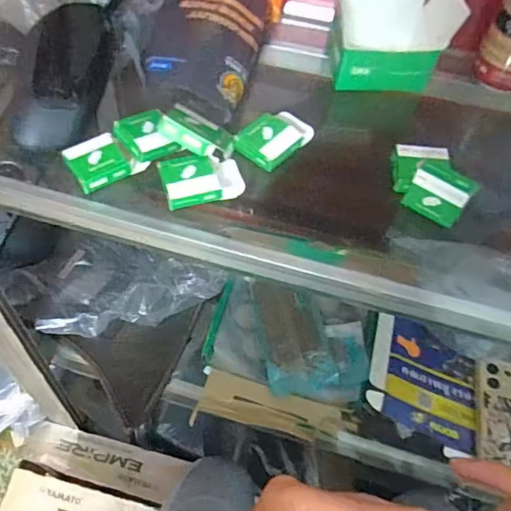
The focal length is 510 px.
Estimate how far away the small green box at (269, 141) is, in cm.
47.4
